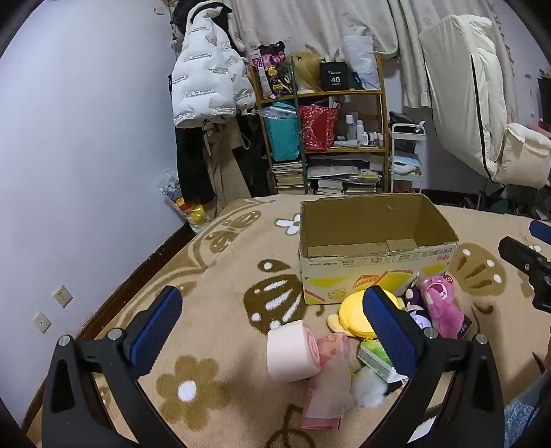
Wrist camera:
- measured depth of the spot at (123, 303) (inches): 35.7
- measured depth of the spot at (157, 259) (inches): 46.0
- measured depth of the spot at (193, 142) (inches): 40.2
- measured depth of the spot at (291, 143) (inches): 43.1
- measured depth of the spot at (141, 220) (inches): 41.4
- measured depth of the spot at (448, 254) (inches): 9.2
